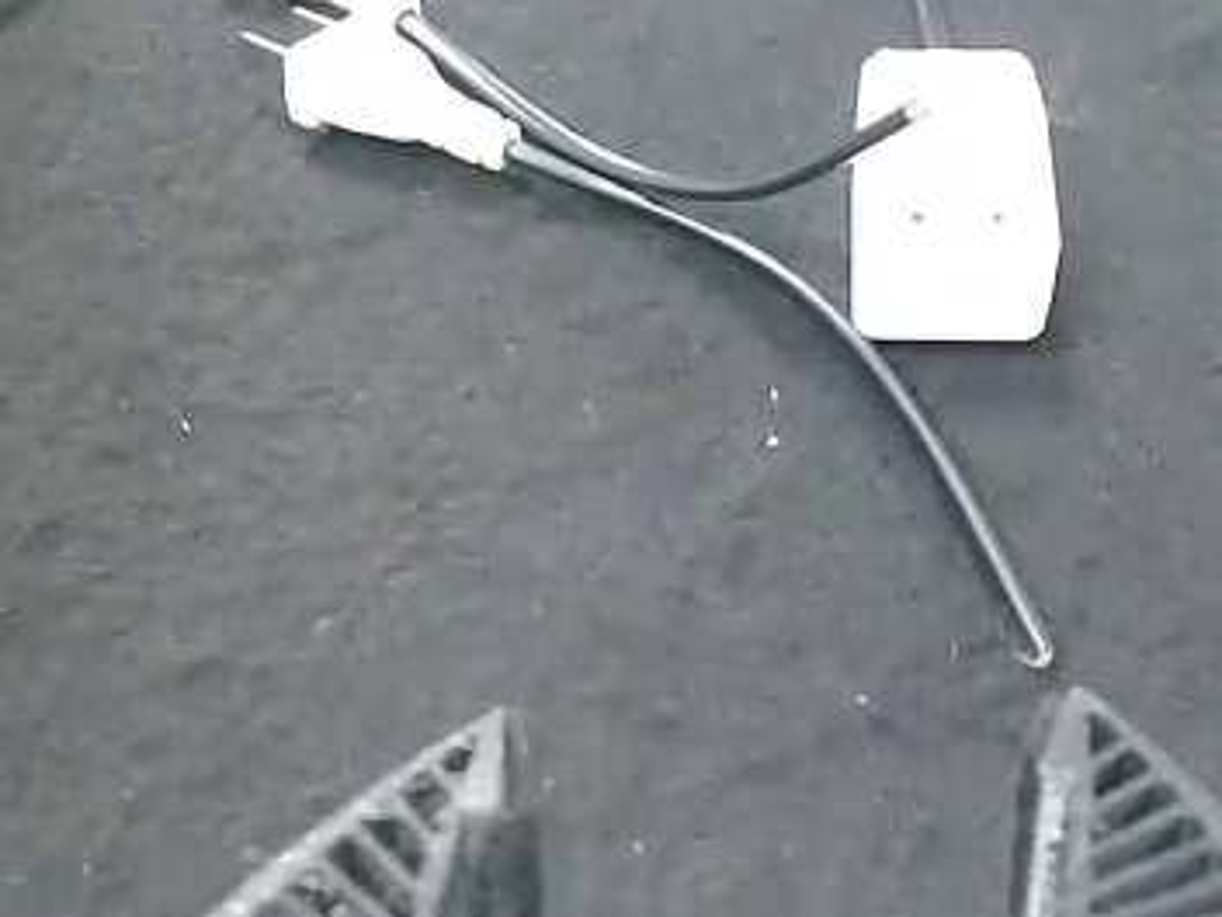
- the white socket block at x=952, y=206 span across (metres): 0.030
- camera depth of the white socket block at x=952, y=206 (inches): 9.2
